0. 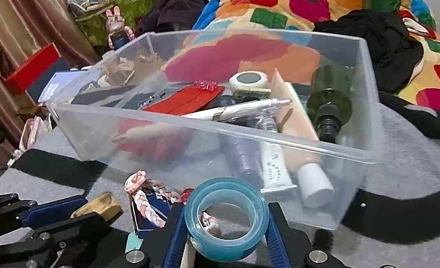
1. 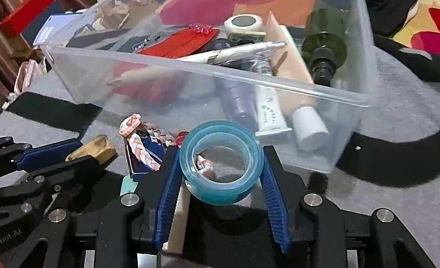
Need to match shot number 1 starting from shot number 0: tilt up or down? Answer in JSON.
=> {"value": "down"}
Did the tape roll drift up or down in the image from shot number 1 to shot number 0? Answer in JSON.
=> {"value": "down"}
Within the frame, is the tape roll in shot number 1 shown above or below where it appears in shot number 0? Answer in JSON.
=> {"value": "above"}
